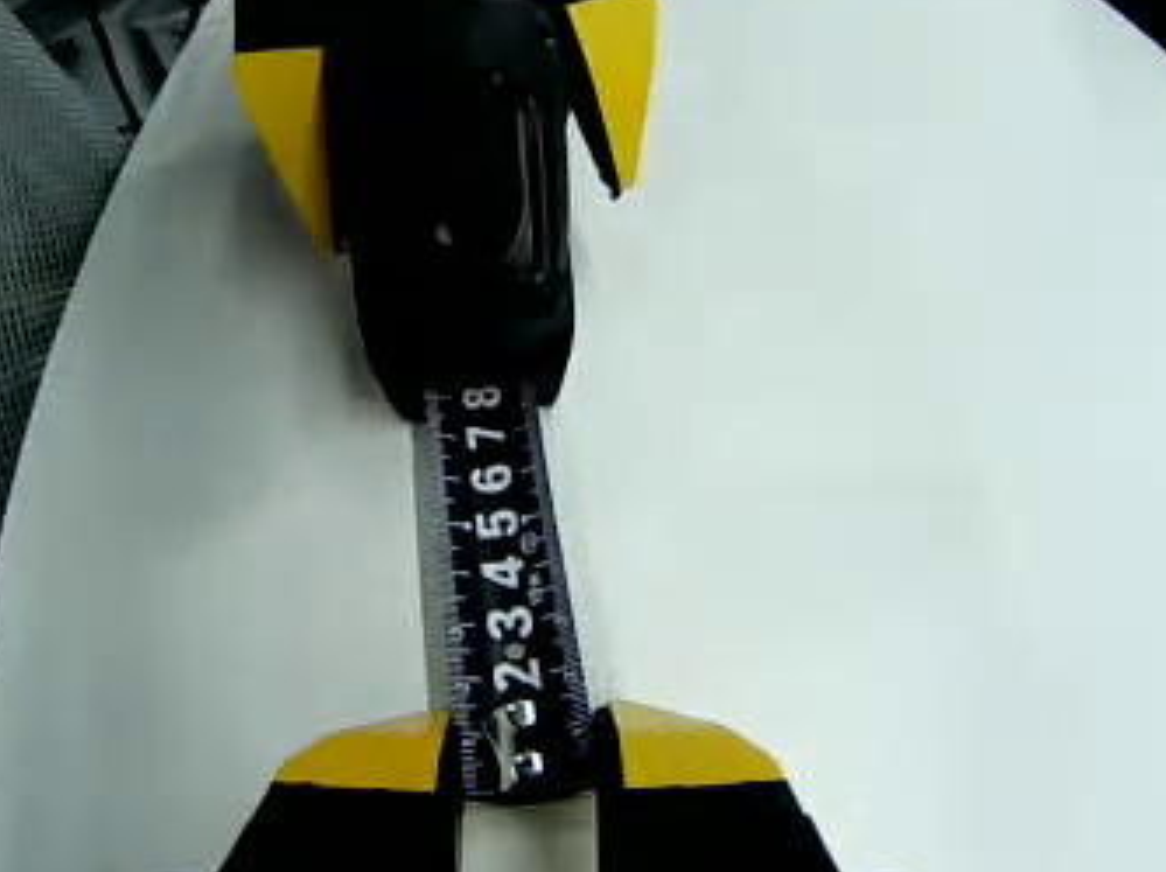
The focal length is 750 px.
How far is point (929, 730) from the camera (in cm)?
11.6
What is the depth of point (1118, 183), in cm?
21.3
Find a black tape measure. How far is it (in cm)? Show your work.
Position in the image: (505, 611)
Opposite edges: (440, 603), (564, 583)
Apparent span = sqrt((564 - 440)^2 + (603 - 583)^2) = 126 px
True span ≈ 2.3 cm
Distance = focal length * true span / apparent span = 750 * 2.3 / 126 = 13.7 cm
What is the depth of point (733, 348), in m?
0.17
